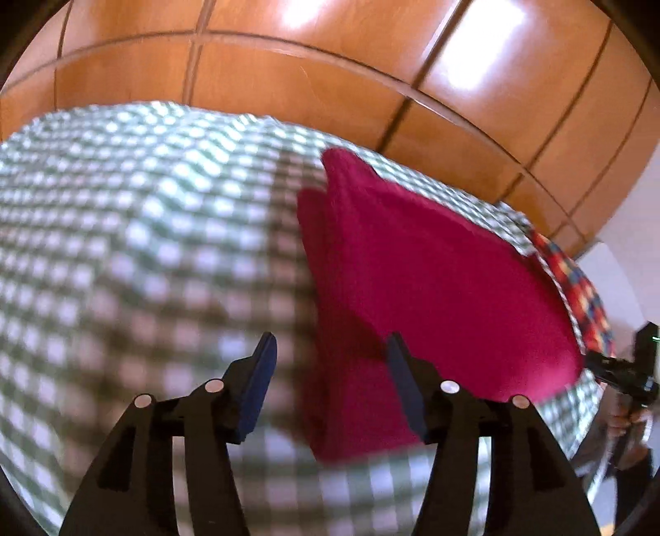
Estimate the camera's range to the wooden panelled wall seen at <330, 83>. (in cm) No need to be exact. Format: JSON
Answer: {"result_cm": 33}
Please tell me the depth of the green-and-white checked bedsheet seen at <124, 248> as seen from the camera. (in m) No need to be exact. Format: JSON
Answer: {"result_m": 0.12}
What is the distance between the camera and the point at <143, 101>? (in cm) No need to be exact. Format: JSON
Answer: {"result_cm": 28}
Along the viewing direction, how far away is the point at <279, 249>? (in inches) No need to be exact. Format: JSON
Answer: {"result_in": 7}
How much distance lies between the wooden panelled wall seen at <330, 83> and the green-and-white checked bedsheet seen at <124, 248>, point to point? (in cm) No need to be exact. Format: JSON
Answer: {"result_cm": 39}
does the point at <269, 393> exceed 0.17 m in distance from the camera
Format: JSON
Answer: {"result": false}
